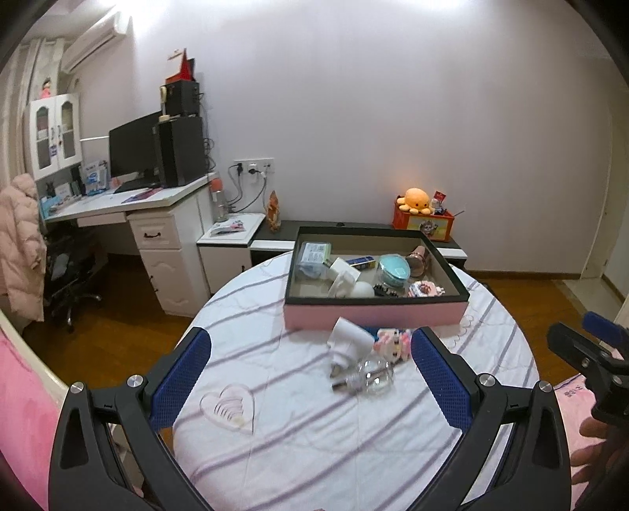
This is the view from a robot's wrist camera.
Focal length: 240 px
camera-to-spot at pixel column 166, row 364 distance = 7 centimetres
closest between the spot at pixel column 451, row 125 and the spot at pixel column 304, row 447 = the spot at pixel column 304, row 447
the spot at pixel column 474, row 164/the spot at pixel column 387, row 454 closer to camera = the spot at pixel column 387, row 454
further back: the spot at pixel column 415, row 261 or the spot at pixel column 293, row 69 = the spot at pixel column 293, row 69
